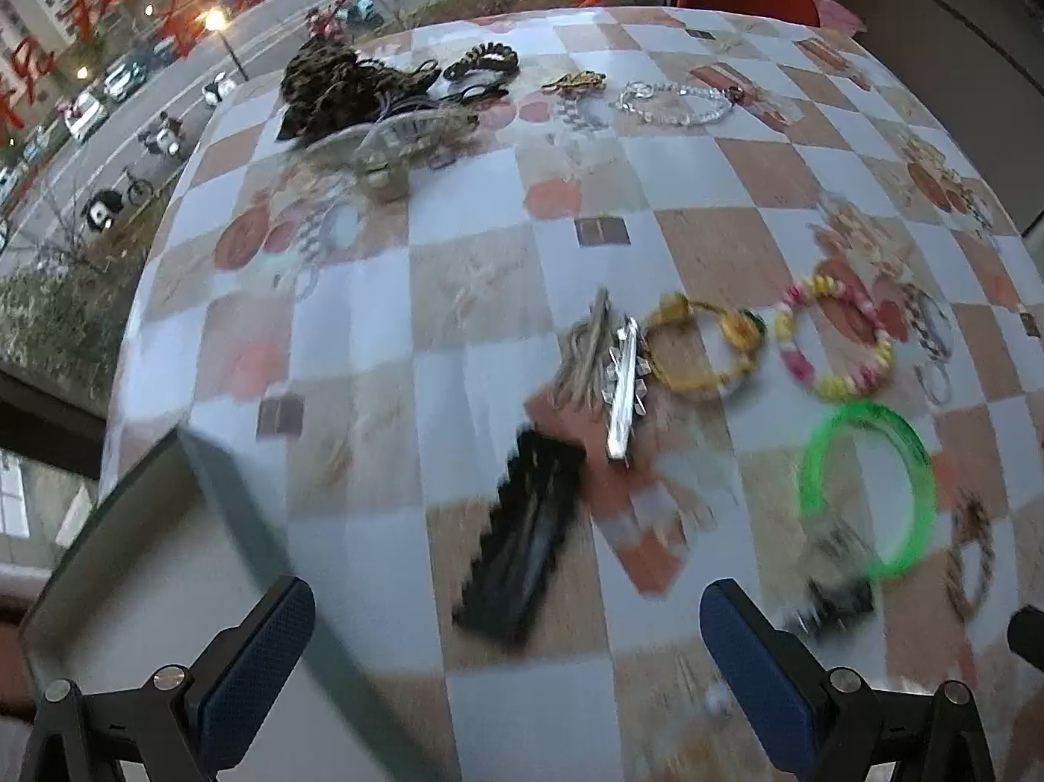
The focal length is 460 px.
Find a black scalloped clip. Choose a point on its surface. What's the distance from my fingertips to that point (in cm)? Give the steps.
Where the fingertips would meet: pixel (503, 568), depth ≈ 13.1 cm
Black scalloped clip: pixel (535, 509), depth ≈ 17.1 cm
Ahead = object depth - fingertip depth = 17.1 - 13.1 = 4.0 cm
Right of the fingertips ≈ 1.2 cm
Down from the fingertips ≈ -1.2 cm
Total distance = √(ahead² + right² + down²) = √(4.0² + 1.2² + (-1.2)²) = 4.3 cm
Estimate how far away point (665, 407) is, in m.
0.18
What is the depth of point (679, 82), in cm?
24.2
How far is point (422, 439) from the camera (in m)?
0.19
